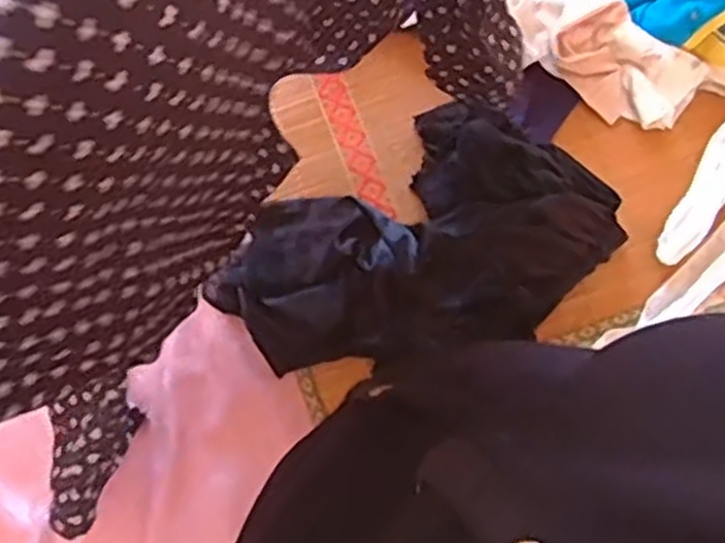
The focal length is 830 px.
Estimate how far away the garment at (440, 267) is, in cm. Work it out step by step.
Edge pixels: (273, 371), (601, 180)
True span ≈ 35.8 cm
Apparent span = √((601 − 273)² + (371 − 180)²) = 380 px
Depth = focal length × true span / apparent span = 830 × 35.8 / 380 = 78.2 cm
